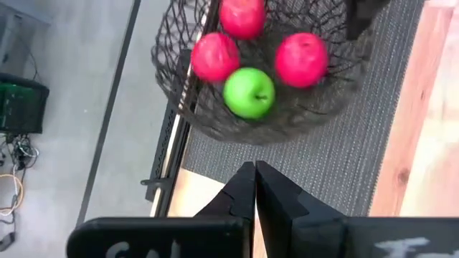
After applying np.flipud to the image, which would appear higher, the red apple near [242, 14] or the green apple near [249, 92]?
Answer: the green apple
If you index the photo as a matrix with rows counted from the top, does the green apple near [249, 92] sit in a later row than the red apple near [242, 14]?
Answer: yes
